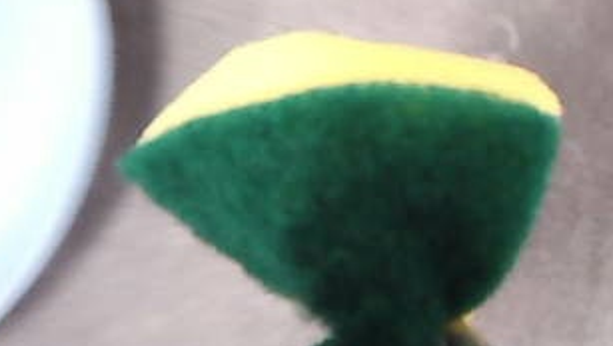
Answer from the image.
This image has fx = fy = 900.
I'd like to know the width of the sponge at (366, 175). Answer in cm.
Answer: about 5.1 centimetres
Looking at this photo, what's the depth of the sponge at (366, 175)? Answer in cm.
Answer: about 11.1 centimetres
